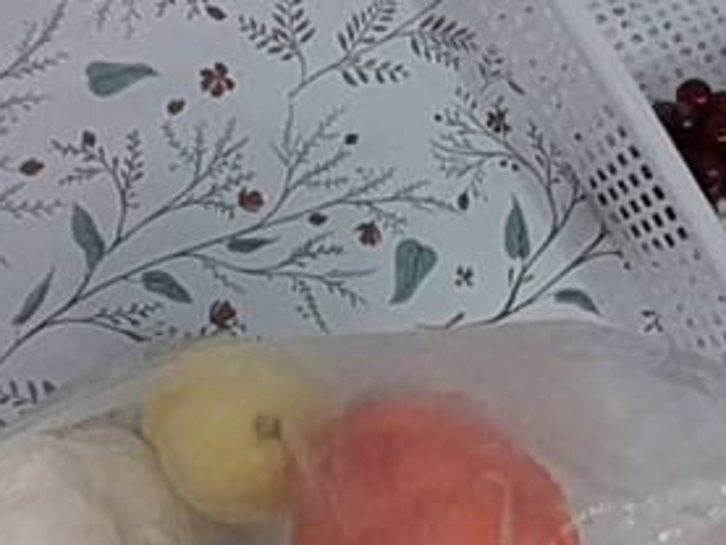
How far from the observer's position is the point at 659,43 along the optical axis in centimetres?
50.4

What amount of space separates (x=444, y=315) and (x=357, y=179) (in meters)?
0.074

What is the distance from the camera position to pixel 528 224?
43.7cm

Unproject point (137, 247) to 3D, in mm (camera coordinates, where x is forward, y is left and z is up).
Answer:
(371, 95, 12)

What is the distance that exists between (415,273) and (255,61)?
0.410 feet

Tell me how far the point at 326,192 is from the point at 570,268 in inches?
5.04

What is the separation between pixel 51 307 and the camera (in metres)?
0.351

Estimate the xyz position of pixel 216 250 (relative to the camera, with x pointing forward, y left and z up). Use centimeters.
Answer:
(38.1, 6.3, 1.0)

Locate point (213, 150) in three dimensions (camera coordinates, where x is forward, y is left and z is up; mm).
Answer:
(394, 67, 54)

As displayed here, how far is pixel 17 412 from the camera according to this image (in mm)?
336

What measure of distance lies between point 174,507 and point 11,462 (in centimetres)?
5.3

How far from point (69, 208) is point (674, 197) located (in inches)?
9.82

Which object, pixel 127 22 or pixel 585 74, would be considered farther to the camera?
pixel 127 22

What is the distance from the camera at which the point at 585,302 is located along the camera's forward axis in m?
0.434

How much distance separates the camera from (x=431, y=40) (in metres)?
0.448

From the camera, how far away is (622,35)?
19.52 inches

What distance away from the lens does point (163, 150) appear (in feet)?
1.266

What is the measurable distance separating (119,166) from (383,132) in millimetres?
126

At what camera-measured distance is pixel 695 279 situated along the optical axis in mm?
377
